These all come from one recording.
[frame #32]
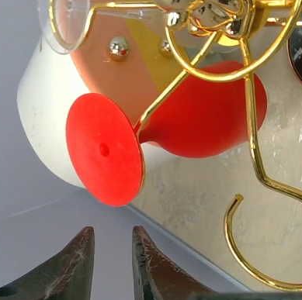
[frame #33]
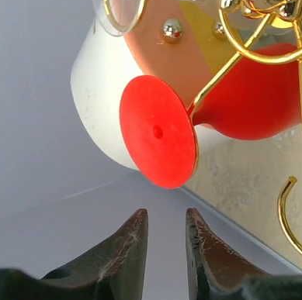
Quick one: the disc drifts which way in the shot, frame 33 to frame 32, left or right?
left
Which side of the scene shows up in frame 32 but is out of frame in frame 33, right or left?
right
